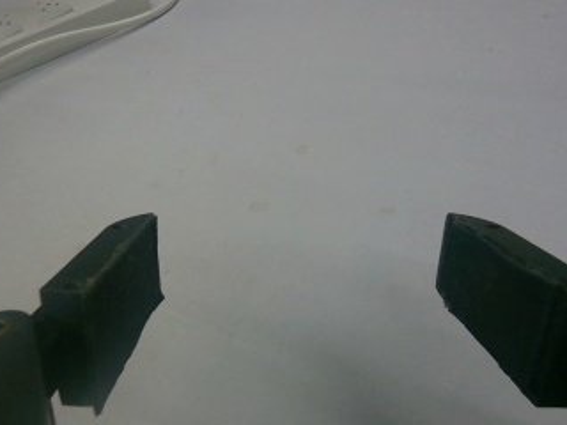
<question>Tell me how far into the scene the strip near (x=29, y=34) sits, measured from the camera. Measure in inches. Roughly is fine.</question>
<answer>12 in</answer>
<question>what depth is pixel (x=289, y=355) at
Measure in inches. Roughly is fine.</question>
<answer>5 in</answer>
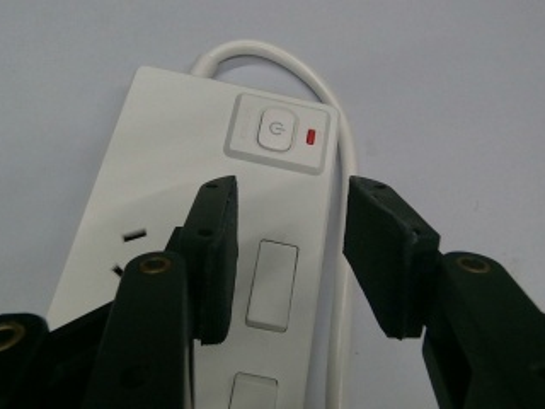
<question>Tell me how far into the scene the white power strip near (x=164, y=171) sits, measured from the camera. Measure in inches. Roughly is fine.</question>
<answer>5 in</answer>
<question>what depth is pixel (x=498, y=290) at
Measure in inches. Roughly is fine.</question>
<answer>3 in</answer>
